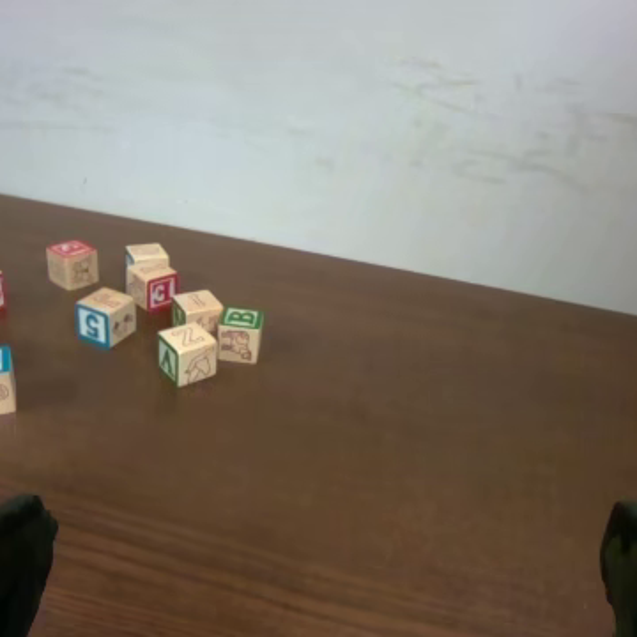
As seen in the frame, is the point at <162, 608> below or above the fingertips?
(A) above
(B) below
B
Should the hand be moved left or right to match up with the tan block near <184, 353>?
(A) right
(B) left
B
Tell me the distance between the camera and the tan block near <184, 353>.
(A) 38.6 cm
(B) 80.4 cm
A
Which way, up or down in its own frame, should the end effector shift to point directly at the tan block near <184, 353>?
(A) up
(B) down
B
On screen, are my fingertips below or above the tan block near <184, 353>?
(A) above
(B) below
B
